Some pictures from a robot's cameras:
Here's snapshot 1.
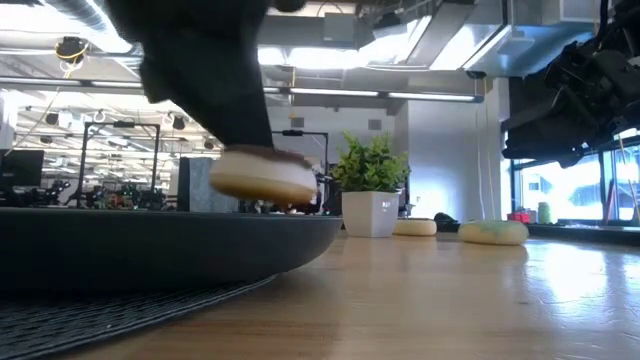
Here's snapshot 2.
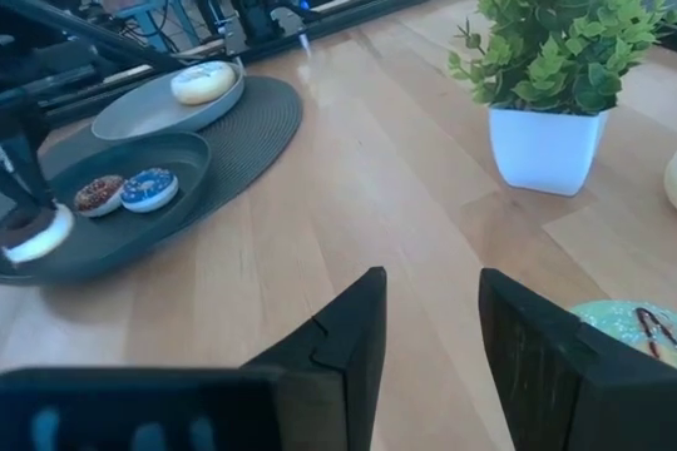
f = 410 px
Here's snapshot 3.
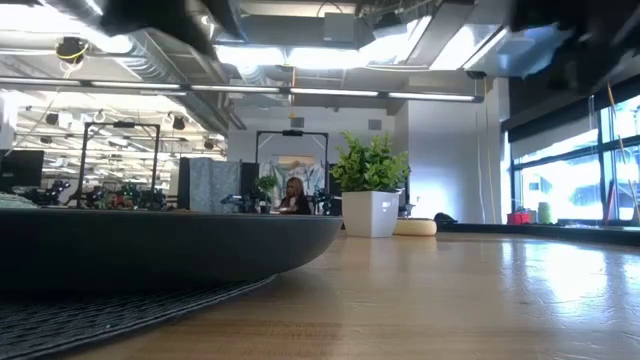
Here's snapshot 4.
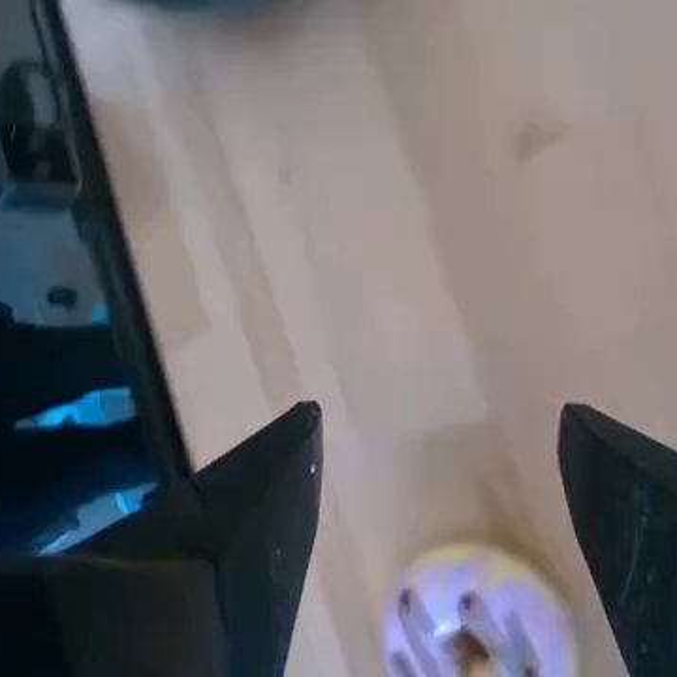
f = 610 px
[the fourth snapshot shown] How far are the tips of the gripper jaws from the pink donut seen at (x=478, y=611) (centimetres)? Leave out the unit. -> 14.6
